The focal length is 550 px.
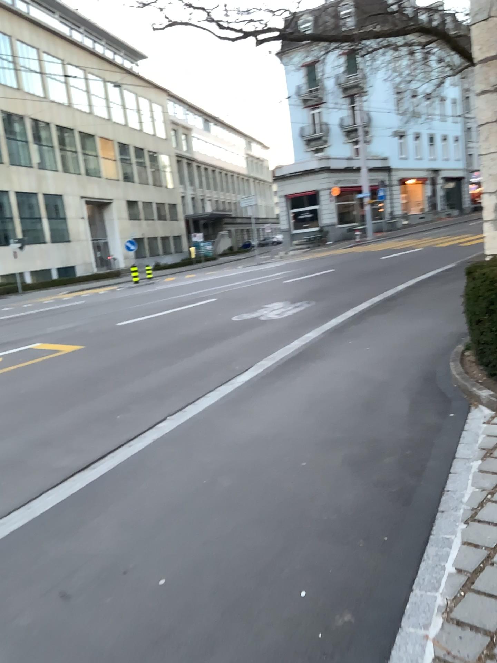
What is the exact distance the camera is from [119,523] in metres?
3.21

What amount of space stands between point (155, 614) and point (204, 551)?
1.51ft

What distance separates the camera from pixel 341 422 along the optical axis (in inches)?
164

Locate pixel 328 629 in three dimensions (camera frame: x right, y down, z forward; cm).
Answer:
(30, 113, 206)

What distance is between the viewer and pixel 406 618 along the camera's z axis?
205cm

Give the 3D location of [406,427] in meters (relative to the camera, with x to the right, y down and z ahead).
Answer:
(1.10, 0.72, 3.85)

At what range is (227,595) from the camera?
2.36 m

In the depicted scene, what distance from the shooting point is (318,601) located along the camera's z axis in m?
2.22

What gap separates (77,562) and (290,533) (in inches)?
43.5

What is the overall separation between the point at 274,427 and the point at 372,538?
178cm

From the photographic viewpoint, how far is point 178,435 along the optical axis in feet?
15.0

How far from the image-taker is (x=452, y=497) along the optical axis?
2.83m

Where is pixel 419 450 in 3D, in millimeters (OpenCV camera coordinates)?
(1066, 783, 3434)

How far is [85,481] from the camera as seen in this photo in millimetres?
3984

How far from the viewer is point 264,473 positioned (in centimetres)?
350

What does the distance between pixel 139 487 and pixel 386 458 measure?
1606 mm
